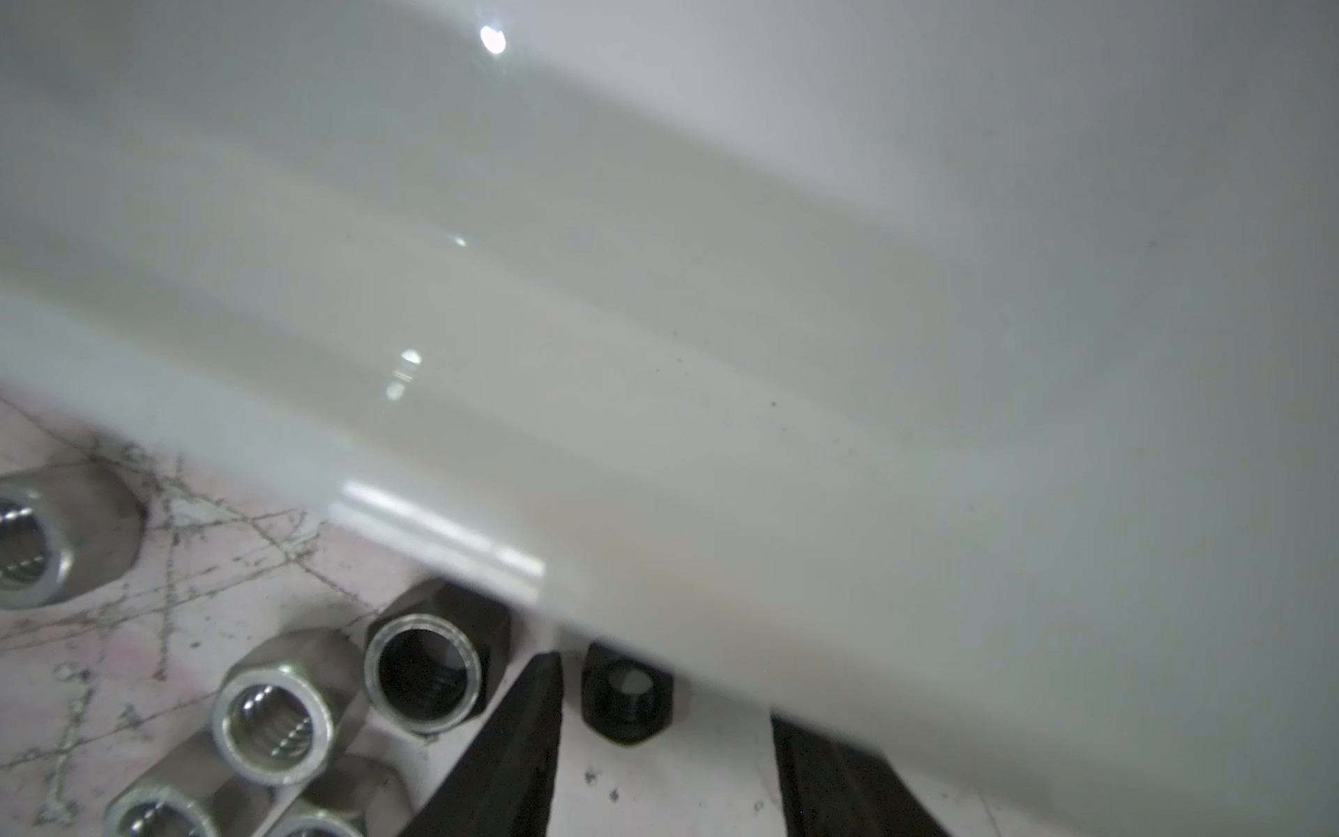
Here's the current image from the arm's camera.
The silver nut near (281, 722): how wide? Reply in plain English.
2.5 cm wide.
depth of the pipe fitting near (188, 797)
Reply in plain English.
That's 9.1 cm.
